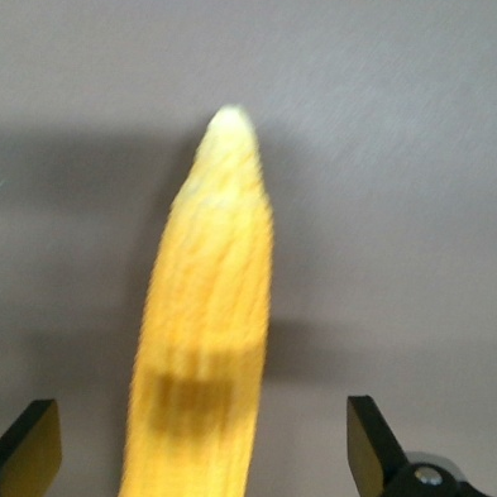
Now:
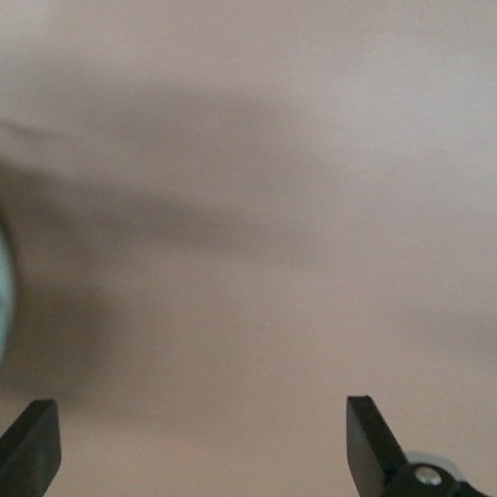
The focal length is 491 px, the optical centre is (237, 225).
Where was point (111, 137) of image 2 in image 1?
out of view
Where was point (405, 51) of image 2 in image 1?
out of view
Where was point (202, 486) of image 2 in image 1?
out of view
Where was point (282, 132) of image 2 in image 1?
out of view
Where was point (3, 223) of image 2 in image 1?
out of view
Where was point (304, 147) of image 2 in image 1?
out of view
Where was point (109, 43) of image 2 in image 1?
out of view
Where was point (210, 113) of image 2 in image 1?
out of view
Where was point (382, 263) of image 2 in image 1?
out of view
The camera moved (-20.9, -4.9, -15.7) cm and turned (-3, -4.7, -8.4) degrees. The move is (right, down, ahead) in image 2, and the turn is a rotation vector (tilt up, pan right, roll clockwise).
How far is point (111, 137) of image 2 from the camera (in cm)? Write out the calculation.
Match in image 1: out of view, so can't triangulate
Depth ≈ 36.5 cm
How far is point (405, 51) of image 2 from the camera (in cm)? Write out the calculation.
Match in image 1: out of view, so can't triangulate
Depth ≈ 32.9 cm
